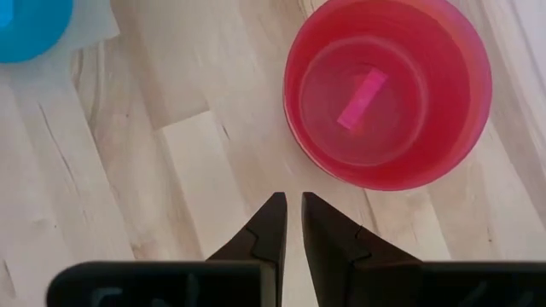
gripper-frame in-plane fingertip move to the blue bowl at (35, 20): 190 millimeters to the left / 79 millimeters up
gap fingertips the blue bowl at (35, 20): 246 millimeters
